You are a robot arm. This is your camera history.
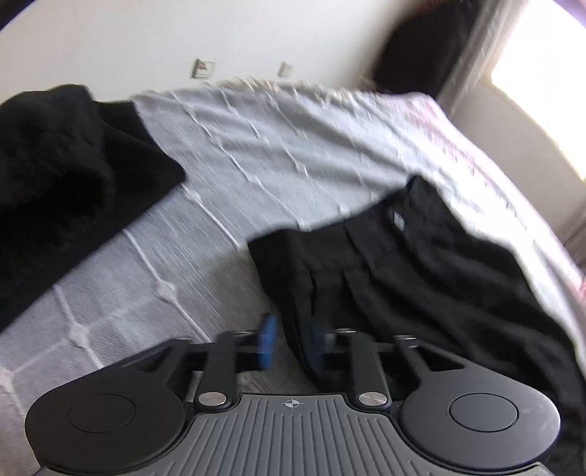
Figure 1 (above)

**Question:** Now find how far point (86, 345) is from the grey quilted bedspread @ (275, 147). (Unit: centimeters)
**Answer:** around 28.3 cm

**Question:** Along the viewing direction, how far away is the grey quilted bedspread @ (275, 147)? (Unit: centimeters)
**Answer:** around 31.1 cm

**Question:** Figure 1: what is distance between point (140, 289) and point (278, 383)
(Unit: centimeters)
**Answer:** around 10.9 cm

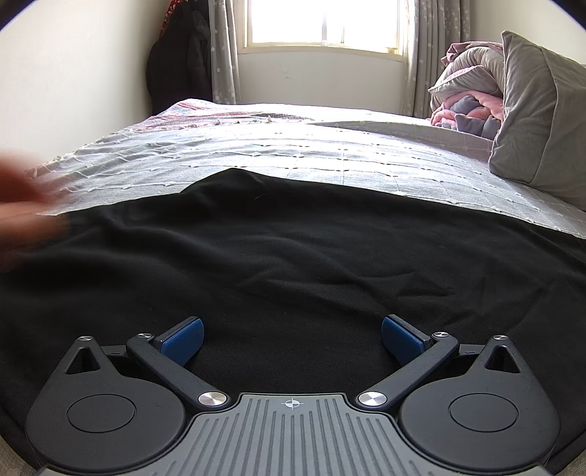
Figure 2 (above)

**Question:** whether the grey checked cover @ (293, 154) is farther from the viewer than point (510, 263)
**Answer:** yep

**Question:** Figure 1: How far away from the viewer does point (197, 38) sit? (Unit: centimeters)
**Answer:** around 73.4 cm

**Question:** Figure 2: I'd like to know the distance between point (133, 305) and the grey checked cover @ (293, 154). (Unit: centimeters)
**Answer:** around 35.6 cm

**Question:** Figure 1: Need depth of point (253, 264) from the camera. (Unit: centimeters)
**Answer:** around 20.8 cm

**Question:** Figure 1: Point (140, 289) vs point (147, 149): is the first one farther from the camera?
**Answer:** nope

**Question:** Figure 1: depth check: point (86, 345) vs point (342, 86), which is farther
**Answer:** point (342, 86)

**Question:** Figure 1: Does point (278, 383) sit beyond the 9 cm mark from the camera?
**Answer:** yep

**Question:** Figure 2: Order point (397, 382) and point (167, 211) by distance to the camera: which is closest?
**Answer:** point (397, 382)

